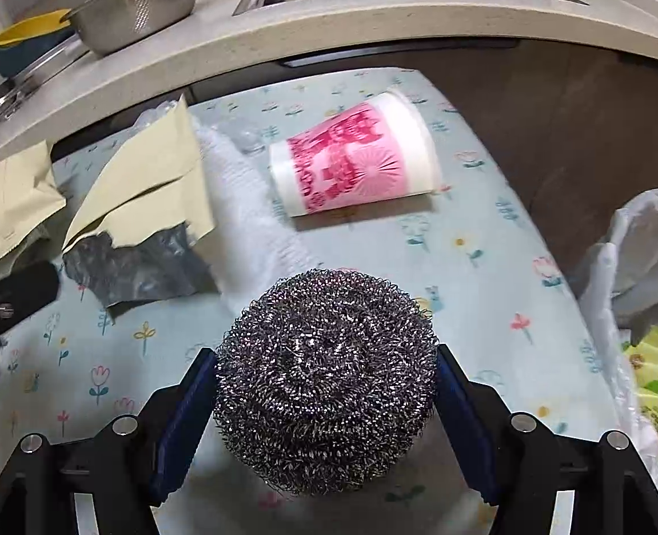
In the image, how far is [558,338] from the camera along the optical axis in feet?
0.456

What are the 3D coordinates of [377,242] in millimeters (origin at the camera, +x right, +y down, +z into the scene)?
(26, -14, 190)

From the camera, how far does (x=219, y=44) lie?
0.304 m

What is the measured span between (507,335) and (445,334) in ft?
0.098

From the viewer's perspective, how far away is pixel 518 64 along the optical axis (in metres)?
0.359

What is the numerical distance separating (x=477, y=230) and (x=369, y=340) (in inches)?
4.51

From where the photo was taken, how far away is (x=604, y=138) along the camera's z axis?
458mm

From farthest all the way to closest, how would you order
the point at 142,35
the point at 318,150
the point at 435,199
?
the point at 142,35, the point at 435,199, the point at 318,150

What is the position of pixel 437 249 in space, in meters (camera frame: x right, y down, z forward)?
(0.057, -0.010, 0.181)

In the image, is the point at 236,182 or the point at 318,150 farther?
the point at 236,182

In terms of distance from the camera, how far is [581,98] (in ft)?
1.299

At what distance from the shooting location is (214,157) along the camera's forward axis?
8.24 inches

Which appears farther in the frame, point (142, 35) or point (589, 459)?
point (142, 35)

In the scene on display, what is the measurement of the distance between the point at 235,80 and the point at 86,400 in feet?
1.119

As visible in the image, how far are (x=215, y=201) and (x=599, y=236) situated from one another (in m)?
0.893

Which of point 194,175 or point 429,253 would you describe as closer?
point 194,175

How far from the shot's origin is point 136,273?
16.7 centimetres

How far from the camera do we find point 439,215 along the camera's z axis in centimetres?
19.5

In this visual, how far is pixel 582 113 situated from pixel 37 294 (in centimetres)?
65.8

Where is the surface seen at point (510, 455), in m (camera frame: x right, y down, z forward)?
(0.041, 0.042, 0.064)

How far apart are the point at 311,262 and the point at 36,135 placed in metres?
0.433

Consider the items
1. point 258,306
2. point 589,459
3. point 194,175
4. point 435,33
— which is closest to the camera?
point 589,459

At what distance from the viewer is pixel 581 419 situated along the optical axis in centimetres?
11.5
